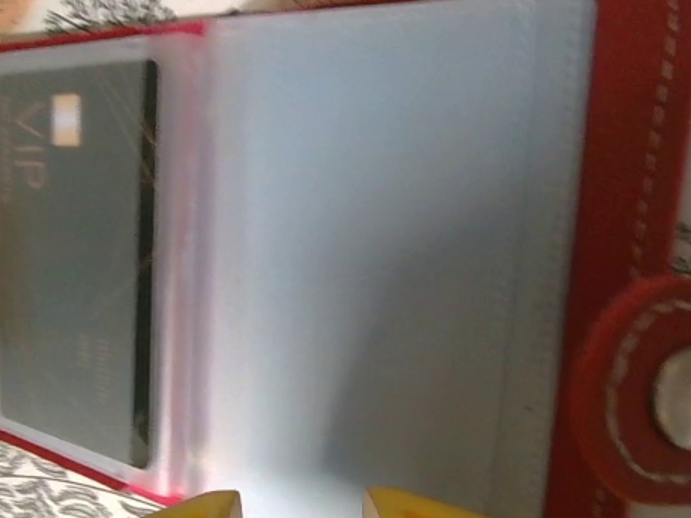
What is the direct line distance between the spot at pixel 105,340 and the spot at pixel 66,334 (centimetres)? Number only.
1.3
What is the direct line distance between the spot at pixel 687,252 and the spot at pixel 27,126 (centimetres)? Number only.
13.2
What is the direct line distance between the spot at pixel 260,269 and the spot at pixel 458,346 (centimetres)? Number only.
3.8
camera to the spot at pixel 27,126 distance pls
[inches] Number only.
5.2
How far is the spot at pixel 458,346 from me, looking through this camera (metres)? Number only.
0.093
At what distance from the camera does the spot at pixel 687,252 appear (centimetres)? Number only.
8.5
